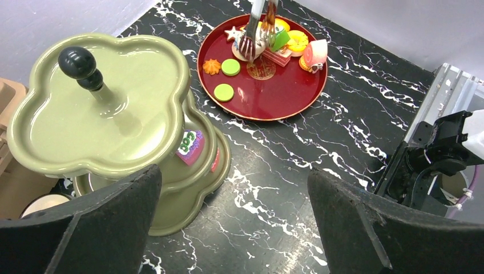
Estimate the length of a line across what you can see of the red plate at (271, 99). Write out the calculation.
Physical size ≈ 29.4 cm
Edges: (204, 41), (307, 107)
Apparent size = √((307 - 204)² + (107 - 41)²) = 122 px
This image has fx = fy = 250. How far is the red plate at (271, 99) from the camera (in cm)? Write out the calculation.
Distance from the camera = focal length × physical size / apparent size = 250 × 29.4 / 122 = 60.2 cm
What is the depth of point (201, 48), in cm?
58.4
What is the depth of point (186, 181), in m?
0.352
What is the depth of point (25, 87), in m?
0.352
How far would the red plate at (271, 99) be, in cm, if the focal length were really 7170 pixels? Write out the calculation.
Distance from the camera = focal length × physical size / apparent size = 7170 × 29.4 / 122 = 1727.9 cm
